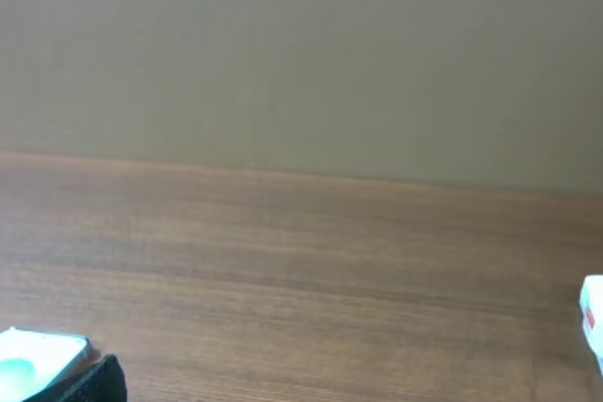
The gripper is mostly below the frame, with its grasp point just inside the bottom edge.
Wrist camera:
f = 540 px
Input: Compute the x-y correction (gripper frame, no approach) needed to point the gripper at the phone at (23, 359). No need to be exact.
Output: Left: 23 cm, then down: 17 cm
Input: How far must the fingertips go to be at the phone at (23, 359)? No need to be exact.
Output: Roughly 34 cm
